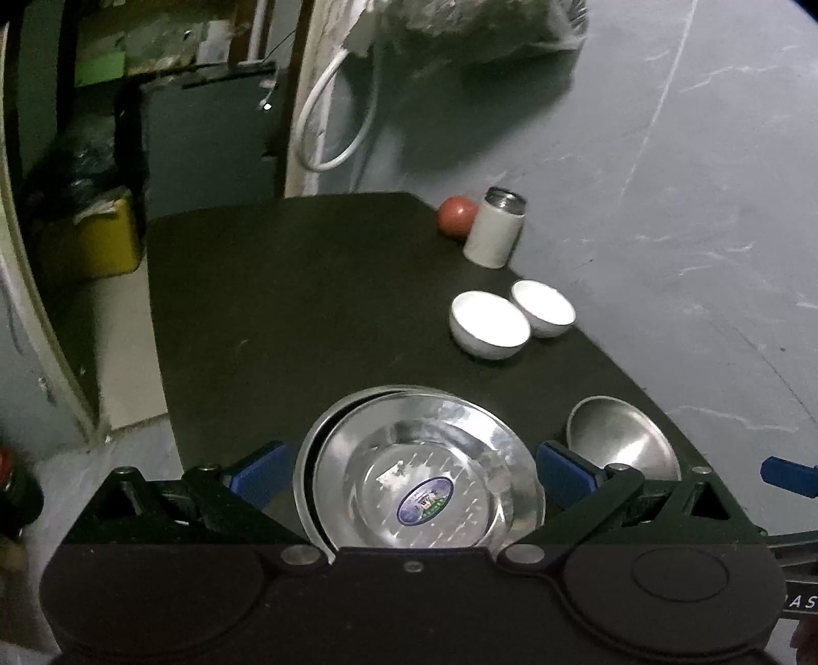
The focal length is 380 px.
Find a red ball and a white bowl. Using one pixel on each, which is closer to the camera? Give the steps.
Red ball: at (458, 211), depth ≈ 53.7 cm
White bowl: at (490, 329), depth ≈ 38.0 cm
Depths: 38.0 < 53.7
Answer: white bowl
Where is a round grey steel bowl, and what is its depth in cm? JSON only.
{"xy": [606, 430], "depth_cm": 32.1}
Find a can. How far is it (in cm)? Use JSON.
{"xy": [501, 213], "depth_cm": 48.3}
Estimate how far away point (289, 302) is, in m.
0.385
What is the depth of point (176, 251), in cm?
40.1
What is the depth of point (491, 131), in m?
0.510
